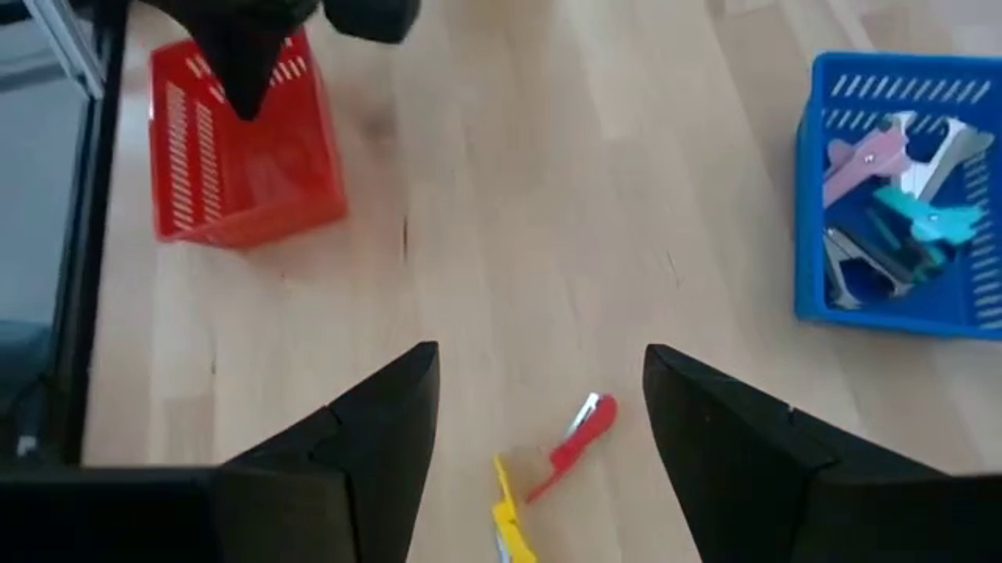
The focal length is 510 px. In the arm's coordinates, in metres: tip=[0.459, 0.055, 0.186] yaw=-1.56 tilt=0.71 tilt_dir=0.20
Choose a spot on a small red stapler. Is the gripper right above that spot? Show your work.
Small red stapler: pixel (575, 438)
Spot straight below the gripper: (572, 424)
Offset right in the picture ≈ 0.002 m
Offset up in the picture ≈ -0.008 m
Picture right, in the arm's axes = (cos(yaw), sin(yaw)) = (cos(-1.56), sin(-1.56)) = (0.011, -1.000)
Picture up, in the arm's axes = (-sin(yaw), cos(yaw)) = (1.000, 0.011)
Move = offset right * picture right + offset up * picture up = 0.002 * (0.011, -1.000) + (-0.008) * (1.000, 0.011) = (-0.008, -0.002) m
Target = tip + move = (0.459, 0.055) + (-0.008, -0.002) = (0.451, 0.053) m
Length of the move = sqrt((-0.008)^2 + (-0.002)^2) = 0.008 m
Lined up (within 0.02 m)? 0.008 < 0.02, so yes
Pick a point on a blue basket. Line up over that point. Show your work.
Blue basket: pixel (901, 194)
Spot straight below the gripper: (572, 424)
Offset right in the picture ≈ 0.190 m
Offset up in the picture ≈ 0.121 m
Picture right, in the arm's axes = (cos(yaw), sin(yaw)) = (cos(-1.56), sin(-1.56)) = (0.011, -1.000)
Picture up, in the arm's axes = (-sin(yaw), cos(yaw)) = (1.000, 0.011)
Move = offset right * picture right + offset up * picture up = 0.190 * (0.011, -1.000) + 0.121 * (1.000, 0.011) = (0.123, -0.189) m
Target = tip + move = (0.459, 0.055) + (0.123, -0.189) = (0.582, -0.134) m
Length of the move = sqrt(0.123^2 + (-0.189)^2) = 0.225 m
Lined up before moving (within 0.02 m)? 0.225 >= 0.02, so no
